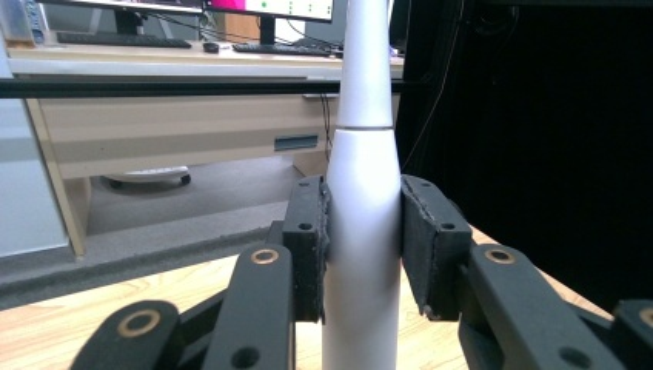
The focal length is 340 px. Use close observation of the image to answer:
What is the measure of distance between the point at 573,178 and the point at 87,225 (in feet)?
5.891

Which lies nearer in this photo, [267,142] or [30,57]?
[30,57]

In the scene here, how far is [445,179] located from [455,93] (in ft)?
1.257

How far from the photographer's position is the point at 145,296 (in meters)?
0.374

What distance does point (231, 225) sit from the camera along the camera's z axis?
146.1 cm

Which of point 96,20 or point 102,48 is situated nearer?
point 102,48

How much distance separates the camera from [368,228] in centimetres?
9.4

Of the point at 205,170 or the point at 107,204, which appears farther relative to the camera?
the point at 205,170

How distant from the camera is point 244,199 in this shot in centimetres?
166.6

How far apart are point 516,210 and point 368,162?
1.343 meters

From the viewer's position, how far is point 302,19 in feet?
5.212

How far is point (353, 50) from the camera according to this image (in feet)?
0.317

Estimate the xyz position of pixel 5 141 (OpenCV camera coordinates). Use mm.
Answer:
(-936, -129, 967)

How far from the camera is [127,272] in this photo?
45.46 inches

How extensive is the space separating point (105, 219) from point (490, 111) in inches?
64.27

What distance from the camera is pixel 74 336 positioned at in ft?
1.055

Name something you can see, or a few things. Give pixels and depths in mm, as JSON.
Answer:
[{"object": "white handle", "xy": [365, 255], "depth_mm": 95}]

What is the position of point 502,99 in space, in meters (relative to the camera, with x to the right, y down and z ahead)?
(0.651, -0.318, 1.231)
